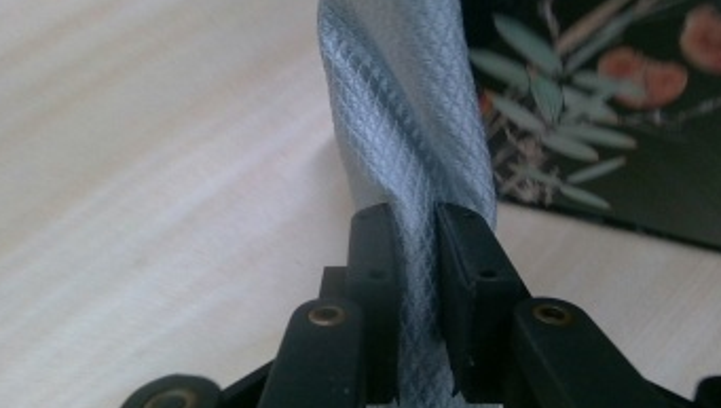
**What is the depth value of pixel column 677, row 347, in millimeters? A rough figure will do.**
162 mm

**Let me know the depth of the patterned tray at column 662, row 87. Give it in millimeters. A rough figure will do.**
103 mm

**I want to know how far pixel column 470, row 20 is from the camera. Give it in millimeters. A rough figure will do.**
90 mm

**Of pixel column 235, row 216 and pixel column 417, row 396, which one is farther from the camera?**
pixel column 235, row 216

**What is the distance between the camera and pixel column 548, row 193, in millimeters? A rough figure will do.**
155 mm

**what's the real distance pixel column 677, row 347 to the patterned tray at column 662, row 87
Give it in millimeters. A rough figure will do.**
109 mm

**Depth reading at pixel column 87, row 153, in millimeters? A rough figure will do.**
153 mm

